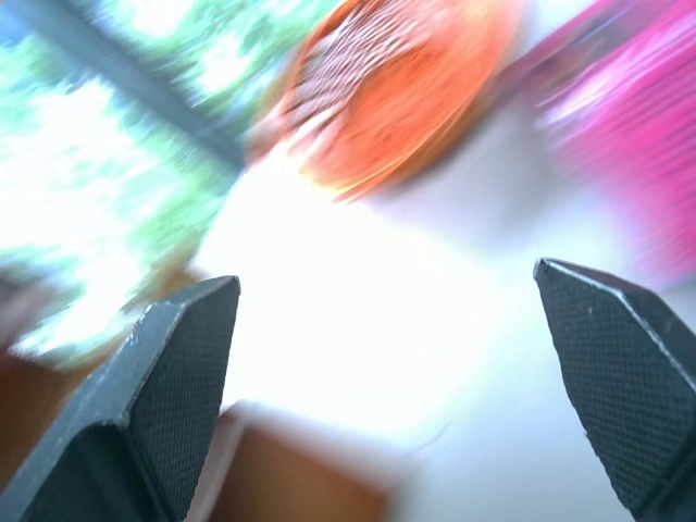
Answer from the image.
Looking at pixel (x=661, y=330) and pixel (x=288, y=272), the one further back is pixel (x=288, y=272).
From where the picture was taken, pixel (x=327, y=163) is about 354 mm away.
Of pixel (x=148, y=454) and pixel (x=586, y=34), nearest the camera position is pixel (x=148, y=454).
